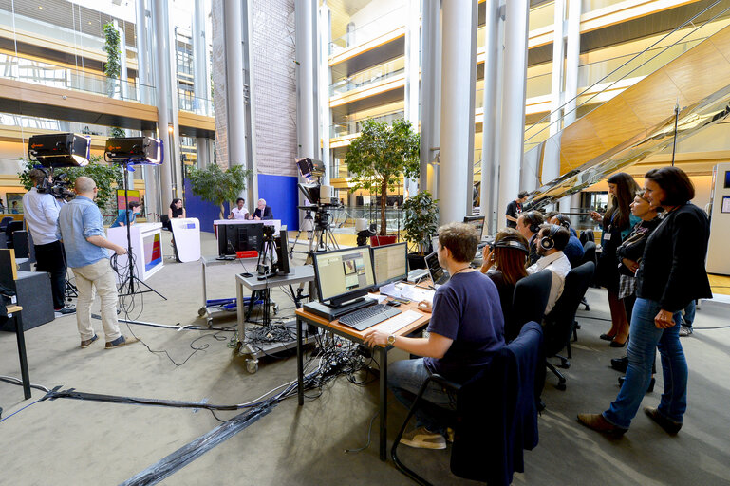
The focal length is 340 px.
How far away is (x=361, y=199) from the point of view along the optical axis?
66.0 ft

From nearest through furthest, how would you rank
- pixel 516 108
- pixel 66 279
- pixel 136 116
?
1. pixel 66 279
2. pixel 516 108
3. pixel 136 116

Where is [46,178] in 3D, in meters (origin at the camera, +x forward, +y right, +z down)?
(4.30, -3.99, -0.80)

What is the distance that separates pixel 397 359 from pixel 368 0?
19.6 m

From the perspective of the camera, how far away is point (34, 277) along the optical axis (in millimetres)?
3838

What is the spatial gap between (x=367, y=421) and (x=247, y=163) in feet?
34.3

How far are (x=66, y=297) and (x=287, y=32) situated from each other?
423 inches

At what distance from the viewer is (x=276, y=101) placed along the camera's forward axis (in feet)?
38.4

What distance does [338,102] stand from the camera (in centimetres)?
1992

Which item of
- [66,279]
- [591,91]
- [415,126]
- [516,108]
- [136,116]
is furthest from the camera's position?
[415,126]

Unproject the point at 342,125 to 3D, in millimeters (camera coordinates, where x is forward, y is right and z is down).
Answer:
(19266, -1279, -6582)

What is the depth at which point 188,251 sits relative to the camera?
7.05 metres

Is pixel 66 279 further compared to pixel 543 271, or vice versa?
pixel 66 279

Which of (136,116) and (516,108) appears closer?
(516,108)

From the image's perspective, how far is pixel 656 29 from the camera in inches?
470

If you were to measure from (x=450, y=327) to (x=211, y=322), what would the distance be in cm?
324

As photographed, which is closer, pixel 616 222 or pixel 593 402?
pixel 593 402

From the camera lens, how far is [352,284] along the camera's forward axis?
7.63 feet

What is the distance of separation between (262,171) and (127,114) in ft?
19.3

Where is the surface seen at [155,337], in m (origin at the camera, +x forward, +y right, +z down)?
(3.64, -2.22, 1.00)

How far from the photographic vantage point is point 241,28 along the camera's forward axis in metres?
10.5

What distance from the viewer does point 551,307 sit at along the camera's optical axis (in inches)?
101

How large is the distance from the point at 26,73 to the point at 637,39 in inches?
813
